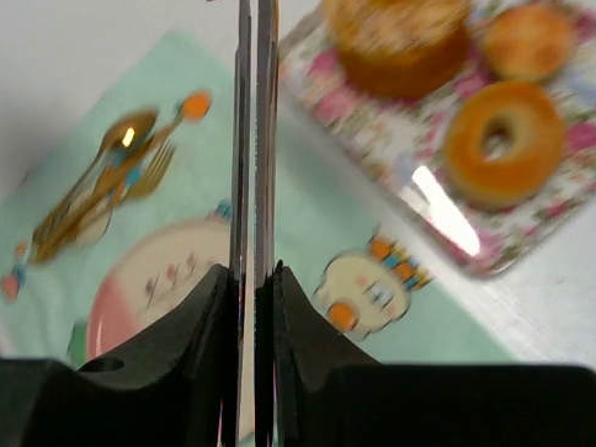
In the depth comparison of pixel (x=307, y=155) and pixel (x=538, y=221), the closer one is pixel (x=538, y=221).
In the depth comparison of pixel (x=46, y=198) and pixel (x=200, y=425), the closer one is pixel (x=200, y=425).
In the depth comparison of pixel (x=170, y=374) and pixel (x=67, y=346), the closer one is pixel (x=170, y=374).
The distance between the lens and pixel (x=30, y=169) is 55.1 cm.
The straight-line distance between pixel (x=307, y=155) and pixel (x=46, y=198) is 30.6 cm.
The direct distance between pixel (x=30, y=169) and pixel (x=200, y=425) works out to 56.6 cm.
